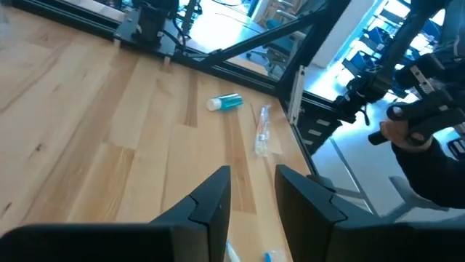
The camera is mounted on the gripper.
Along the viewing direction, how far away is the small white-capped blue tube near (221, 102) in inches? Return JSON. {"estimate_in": 18.8}
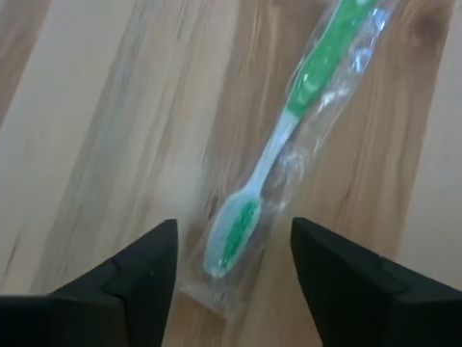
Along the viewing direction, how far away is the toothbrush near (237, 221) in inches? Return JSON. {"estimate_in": 4.6}
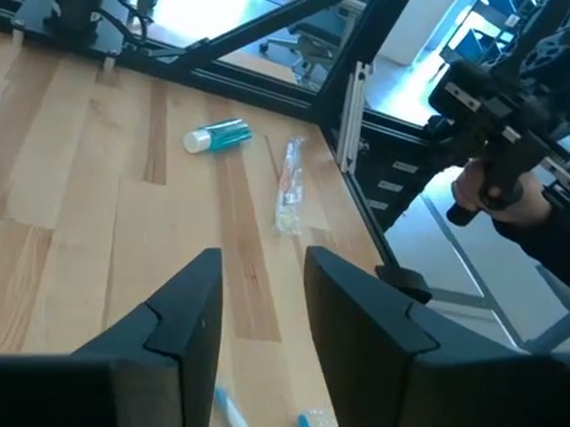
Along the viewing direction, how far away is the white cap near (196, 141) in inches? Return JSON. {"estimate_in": 18.4}
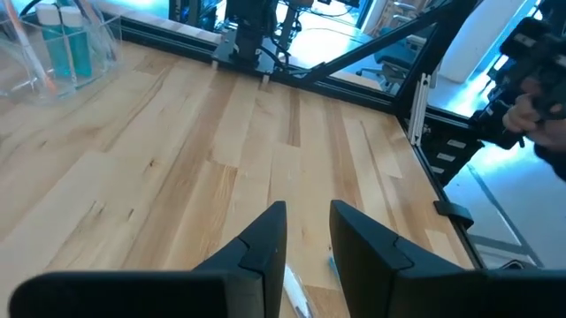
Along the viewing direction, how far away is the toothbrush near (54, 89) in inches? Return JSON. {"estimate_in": 15.1}
